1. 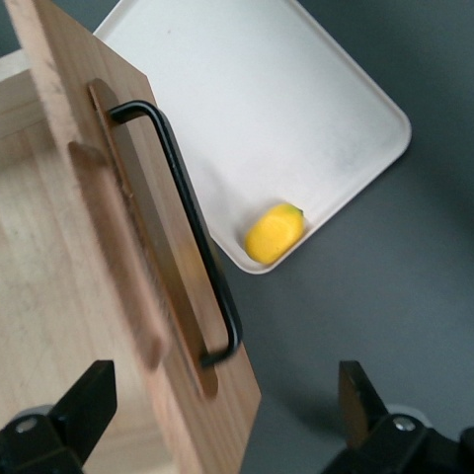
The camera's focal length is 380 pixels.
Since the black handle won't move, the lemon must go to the left in the image to meet it.
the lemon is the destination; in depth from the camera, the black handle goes farther
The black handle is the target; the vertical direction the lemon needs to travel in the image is up.
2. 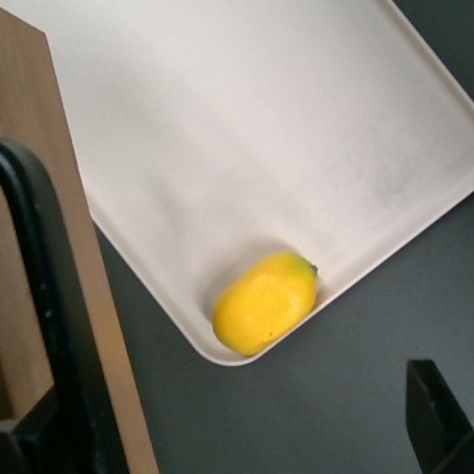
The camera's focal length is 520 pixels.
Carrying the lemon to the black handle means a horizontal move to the left in the frame.
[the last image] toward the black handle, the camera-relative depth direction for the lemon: closer
